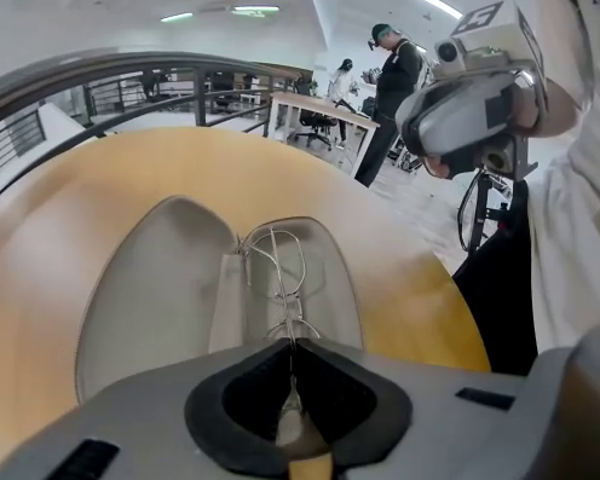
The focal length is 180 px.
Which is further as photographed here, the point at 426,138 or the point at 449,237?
the point at 449,237

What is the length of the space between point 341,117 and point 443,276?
1.64 metres

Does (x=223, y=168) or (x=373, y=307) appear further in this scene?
(x=223, y=168)

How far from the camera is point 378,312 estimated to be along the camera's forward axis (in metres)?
0.16

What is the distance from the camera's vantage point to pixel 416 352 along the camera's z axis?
0.14 m

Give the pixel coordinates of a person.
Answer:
[394,63]

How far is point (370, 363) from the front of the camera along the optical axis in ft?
0.21

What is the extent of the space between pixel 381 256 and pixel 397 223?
104 mm

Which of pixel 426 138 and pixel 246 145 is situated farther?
pixel 246 145

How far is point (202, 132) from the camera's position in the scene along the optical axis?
0.37 metres

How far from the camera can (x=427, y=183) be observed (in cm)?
276.2

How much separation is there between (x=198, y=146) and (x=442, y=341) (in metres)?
0.48

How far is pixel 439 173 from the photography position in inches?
5.49

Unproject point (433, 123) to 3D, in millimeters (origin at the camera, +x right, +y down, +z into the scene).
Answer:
(77, -67, 83)

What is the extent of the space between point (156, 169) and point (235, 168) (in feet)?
0.41

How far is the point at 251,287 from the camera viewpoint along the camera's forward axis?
14.1 cm

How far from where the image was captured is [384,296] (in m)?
0.17

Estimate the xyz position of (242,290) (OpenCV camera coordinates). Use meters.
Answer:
(-0.042, 0.037, 0.127)
